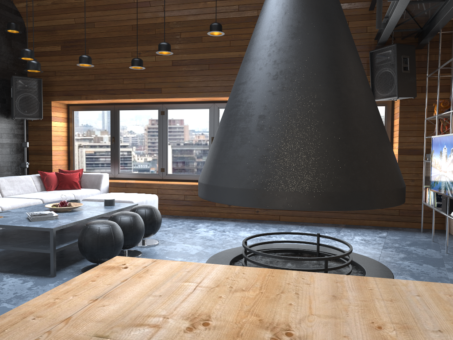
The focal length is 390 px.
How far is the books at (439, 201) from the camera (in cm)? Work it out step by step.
Edge pixels: (438, 194), (439, 207)
Physical span ≈ 17.3 cm
Span in the image = sqrt((439 - 438)^2 + (207 - 194)^2) = 13 px
Depth = focal length * physical span / span in the image = 390 * 17.3 / 13 = 519.0 cm
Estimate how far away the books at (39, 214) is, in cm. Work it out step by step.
Edge pixels: (27, 214), (55, 213)
Physical span ≈ 27.8 cm
Span in the image = sqrt((55 - 27)^2 + (214 - 213)^2) = 28 px
Depth = focal length * physical span / span in the image = 390 * 27.8 / 28 = 387.2 cm
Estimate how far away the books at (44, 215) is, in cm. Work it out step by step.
Edge pixels: (28, 216), (57, 215)
Physical span ≈ 29.3 cm
Span in the image = sqrt((57 - 28)^2 + (216 - 215)^2) = 29 px
Depth = focal length * physical span / span in the image = 390 * 29.3 / 29 = 394.0 cm
